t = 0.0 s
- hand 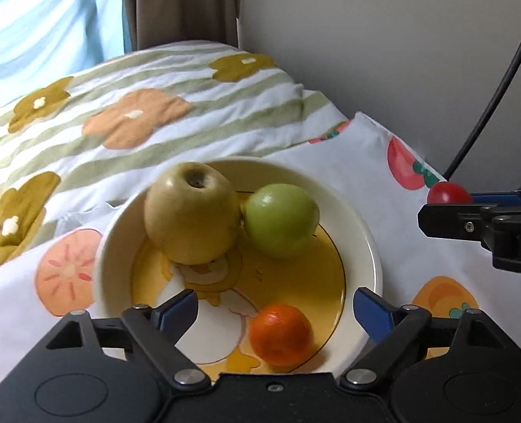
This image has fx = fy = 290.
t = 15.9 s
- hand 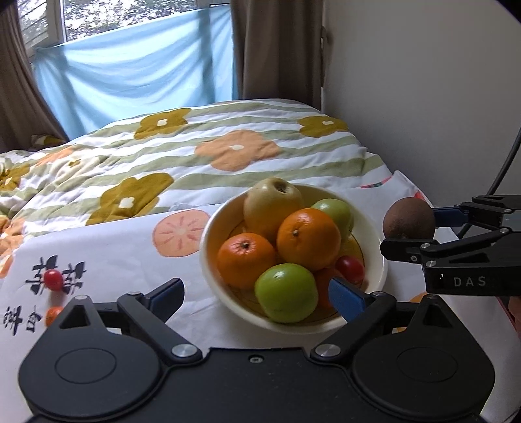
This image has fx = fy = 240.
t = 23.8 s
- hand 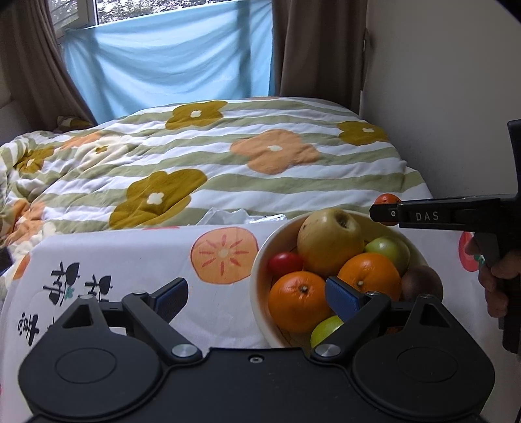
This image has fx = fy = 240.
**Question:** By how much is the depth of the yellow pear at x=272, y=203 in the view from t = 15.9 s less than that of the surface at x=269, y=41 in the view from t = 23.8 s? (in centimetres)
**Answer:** 86.8 cm.

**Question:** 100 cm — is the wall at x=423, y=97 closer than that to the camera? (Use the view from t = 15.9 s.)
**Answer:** Yes.

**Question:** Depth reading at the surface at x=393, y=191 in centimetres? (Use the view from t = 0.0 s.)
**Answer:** 28.4 cm.

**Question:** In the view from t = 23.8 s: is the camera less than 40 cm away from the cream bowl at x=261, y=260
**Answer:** Yes.

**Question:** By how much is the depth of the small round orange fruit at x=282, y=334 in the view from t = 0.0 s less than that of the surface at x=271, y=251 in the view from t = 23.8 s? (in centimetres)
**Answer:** 10.7 cm.

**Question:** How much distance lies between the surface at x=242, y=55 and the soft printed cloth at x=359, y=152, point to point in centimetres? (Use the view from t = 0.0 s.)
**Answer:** 78.9 cm.

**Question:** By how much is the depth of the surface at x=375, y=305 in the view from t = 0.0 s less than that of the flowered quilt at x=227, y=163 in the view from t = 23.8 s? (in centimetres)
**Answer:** 61.2 cm.

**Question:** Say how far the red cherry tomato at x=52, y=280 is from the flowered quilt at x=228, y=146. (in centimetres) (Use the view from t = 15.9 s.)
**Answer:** 71.4 cm.

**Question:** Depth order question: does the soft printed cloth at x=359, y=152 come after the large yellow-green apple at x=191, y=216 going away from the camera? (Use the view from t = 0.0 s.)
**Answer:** Yes.

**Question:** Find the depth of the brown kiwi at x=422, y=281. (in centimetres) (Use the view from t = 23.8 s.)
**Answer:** 18.2 cm.

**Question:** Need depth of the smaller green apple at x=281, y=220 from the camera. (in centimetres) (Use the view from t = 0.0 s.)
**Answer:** 19.3 cm.

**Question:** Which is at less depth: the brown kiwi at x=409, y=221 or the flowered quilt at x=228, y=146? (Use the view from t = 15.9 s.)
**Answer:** The brown kiwi.

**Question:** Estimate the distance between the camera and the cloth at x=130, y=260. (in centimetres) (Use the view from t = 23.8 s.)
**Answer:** 27.8 cm.

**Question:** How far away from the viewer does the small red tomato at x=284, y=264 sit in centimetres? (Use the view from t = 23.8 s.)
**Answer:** 23.6 cm.

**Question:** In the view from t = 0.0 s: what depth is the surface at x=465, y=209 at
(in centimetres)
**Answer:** 11.5 cm.

